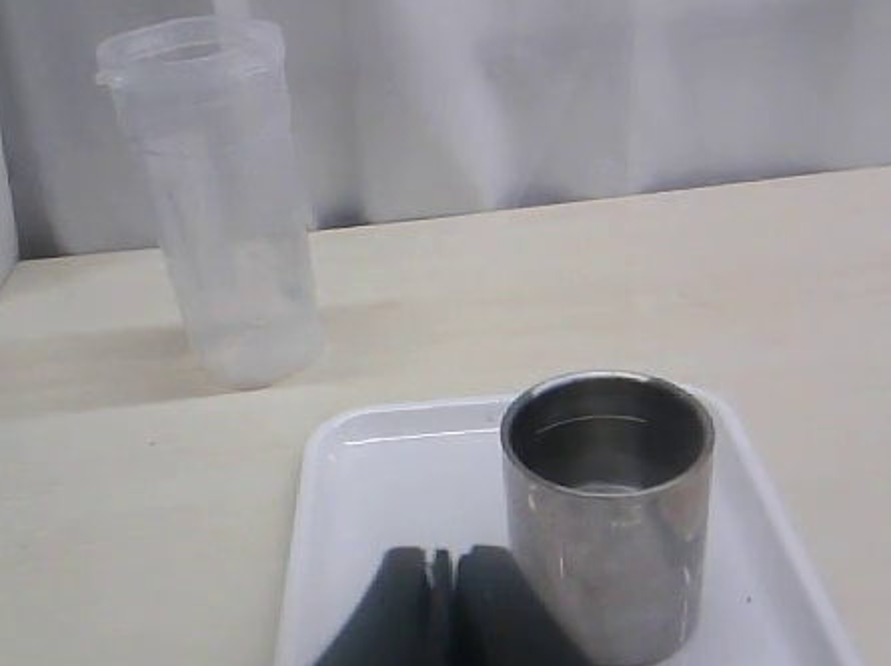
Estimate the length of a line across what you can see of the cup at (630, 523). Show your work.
Actual size ≈ 6.4 cm
Opposite edges: (509, 523), (705, 523)
Size in the image = 705 - 509 = 196 px
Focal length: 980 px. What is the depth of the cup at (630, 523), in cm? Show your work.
Distance = focal length × actual size / size in the image = 980 × 6.4 / 196 = 32.0 cm
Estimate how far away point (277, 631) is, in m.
0.365
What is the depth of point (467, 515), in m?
0.410
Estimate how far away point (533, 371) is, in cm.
50.4
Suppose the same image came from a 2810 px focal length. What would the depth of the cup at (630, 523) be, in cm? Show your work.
Distance = focal length × actual size / size in the image = 2810 × 6.4 / 196 = 91.8 cm
